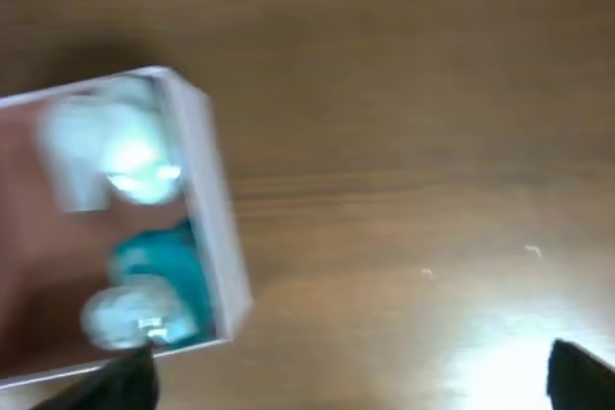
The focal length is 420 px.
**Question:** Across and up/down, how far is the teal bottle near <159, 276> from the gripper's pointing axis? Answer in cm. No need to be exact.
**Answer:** 11 centimetres to the left, then 7 centimetres down

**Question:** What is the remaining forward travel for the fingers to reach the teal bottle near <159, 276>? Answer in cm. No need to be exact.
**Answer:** 14 centimetres

